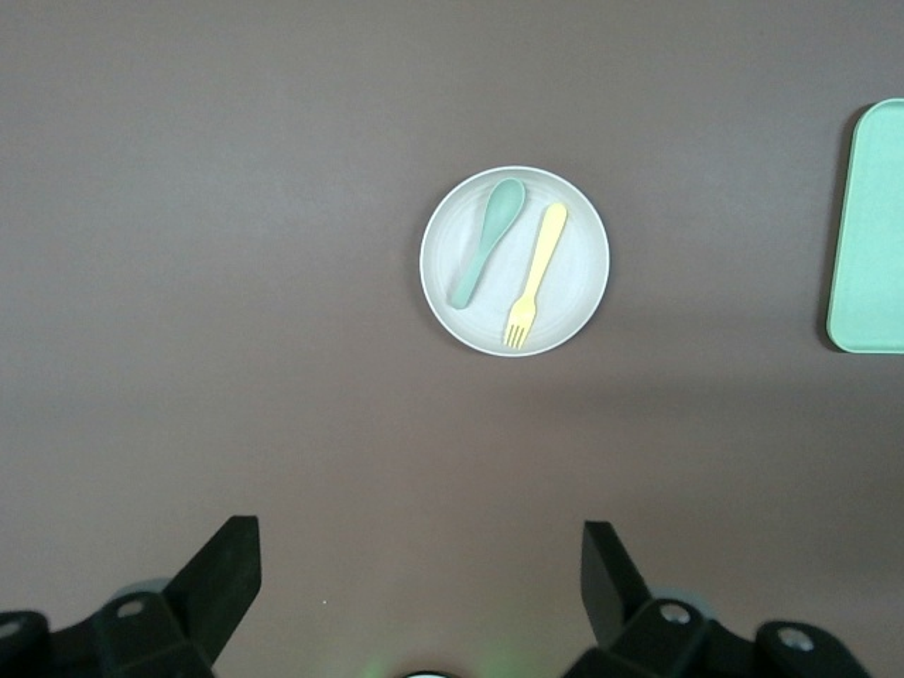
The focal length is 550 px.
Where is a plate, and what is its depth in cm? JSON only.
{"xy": [582, 290], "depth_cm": 59.8}
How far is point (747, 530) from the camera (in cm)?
64.9
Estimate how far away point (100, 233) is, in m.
0.593
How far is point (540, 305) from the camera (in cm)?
60.3
